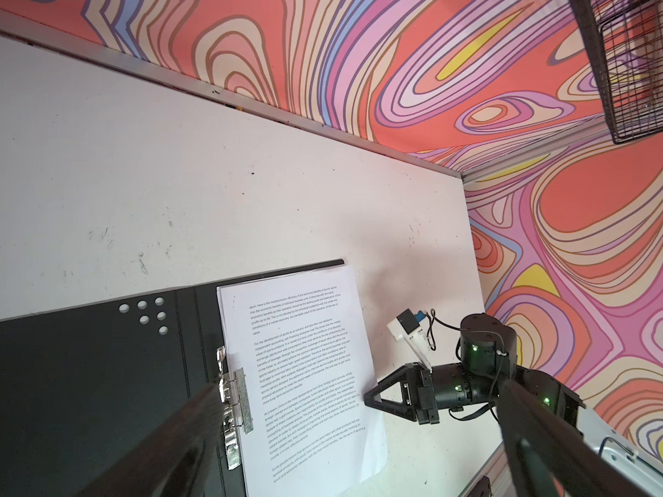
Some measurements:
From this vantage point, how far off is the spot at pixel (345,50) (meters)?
0.389 meters
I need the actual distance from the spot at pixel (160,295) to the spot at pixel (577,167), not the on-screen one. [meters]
0.909 meters
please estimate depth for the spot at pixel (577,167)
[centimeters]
65.3 centimeters
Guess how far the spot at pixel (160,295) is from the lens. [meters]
0.324 meters
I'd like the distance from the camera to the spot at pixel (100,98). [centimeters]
32.3 centimeters
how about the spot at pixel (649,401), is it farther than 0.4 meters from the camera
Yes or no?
Yes
